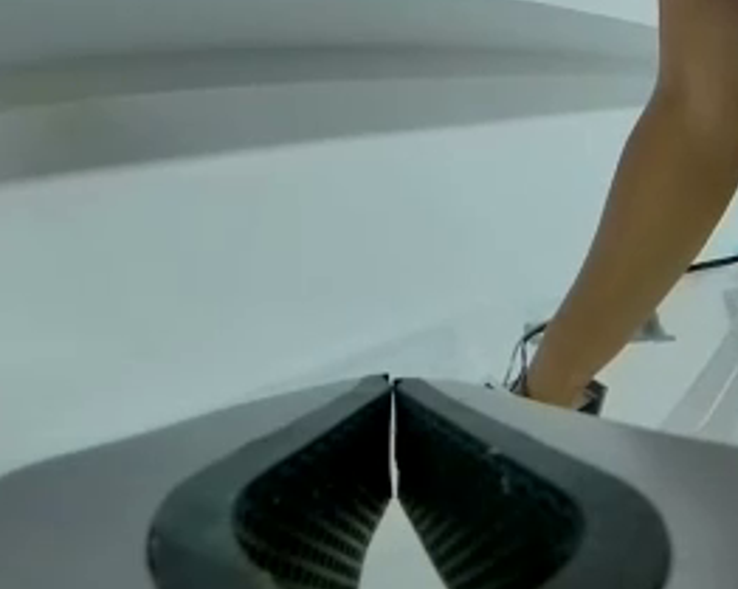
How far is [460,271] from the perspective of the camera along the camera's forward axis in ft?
2.17

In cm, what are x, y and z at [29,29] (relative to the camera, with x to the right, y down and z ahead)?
(-37.8, -25.6, 33.1)

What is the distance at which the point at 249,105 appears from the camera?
50.0 cm

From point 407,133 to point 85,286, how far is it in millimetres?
470

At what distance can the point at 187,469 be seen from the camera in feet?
0.24

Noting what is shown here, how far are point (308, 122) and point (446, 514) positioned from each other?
52.6 centimetres

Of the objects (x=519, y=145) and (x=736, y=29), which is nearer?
(x=736, y=29)

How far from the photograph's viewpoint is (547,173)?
74.7cm

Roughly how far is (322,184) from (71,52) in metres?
0.35

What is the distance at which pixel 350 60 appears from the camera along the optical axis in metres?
0.55

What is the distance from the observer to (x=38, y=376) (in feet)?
1.37

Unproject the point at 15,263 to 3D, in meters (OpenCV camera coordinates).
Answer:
(-0.388, -0.010, 0.404)

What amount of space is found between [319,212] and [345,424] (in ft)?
1.56

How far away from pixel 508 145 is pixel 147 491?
74.7 cm

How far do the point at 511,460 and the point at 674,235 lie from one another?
313 millimetres

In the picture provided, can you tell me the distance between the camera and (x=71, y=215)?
42.6cm

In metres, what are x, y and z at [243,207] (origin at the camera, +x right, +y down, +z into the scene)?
(-0.155, -0.102, 0.507)

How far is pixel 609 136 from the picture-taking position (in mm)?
848

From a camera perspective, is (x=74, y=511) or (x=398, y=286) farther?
(x=398, y=286)

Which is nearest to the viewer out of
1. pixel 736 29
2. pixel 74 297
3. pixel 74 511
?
pixel 74 511

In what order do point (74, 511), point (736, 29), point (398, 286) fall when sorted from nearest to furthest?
point (74, 511)
point (736, 29)
point (398, 286)

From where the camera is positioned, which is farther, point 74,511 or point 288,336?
point 288,336

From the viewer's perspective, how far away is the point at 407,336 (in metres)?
0.62
